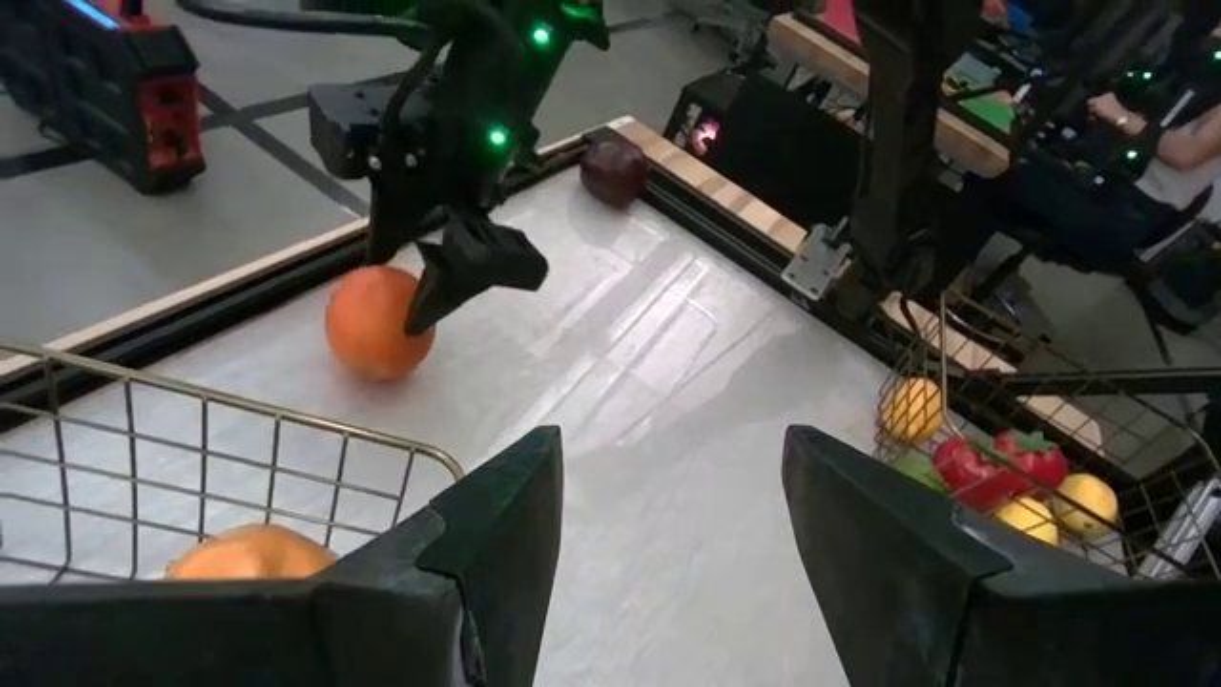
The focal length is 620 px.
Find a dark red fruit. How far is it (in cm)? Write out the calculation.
Pixel: (613, 163)
Endpoints: (591, 146), (638, 194)
Apparent size = sqrt((638 - 591)**2 + (194 - 146)**2) = 67 px
Actual size ~ 7.5 cm
Depth = focal length * actual size / apparent size = 620 * 7.5 / 67 = 69.4 cm
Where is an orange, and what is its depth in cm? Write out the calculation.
Pixel: (374, 350)
Endpoints: (357, 269), (396, 379)
Apparent size = sqrt((396 - 357)**2 + (379 - 269)**2) = 117 px
Actual size ~ 7.4 cm
Depth = focal length * actual size / apparent size = 620 * 7.4 / 117 = 39.2 cm
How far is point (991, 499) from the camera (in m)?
0.527
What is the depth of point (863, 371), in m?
0.666
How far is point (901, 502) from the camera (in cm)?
7.4
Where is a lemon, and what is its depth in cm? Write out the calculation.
Pixel: (1092, 489)
Endpoints: (1070, 530), (1101, 482)
Apparent size = sqrt((1101 - 1070)**2 + (530 - 482)**2) = 57 px
Actual size ~ 5.4 cm
Depth = focal length * actual size / apparent size = 620 * 5.4 / 57 = 58.7 cm
